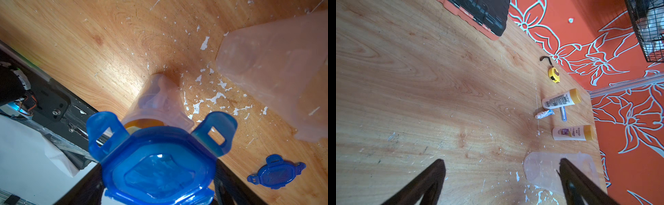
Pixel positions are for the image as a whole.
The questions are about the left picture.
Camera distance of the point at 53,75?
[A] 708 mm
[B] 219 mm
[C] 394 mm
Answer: B
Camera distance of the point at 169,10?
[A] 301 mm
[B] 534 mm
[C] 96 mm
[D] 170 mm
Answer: D
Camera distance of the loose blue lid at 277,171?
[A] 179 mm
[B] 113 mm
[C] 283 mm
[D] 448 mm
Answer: C
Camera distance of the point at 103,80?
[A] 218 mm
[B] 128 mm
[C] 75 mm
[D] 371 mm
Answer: A
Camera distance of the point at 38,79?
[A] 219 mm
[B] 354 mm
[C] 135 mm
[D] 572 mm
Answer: A
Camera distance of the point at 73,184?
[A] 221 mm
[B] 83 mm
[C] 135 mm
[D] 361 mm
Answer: D
